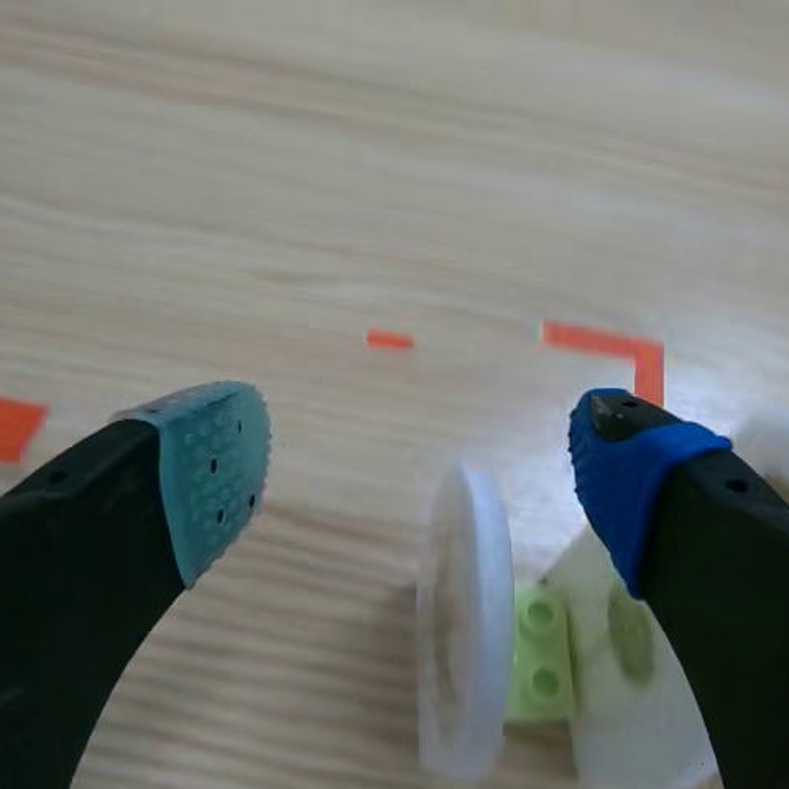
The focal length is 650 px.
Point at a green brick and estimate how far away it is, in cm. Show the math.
Pixel: (543, 658)
Edges: (540, 584), (540, 722)
Size in pixels = 722 - 584 = 138 px
Actual size ≈ 3.5 cm
Depth = focal length · actual size / size in pixels = 650 · 3.5 / 138 = 16.5 cm
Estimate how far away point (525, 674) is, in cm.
16.8
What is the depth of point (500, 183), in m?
0.26
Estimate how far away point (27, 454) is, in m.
0.19
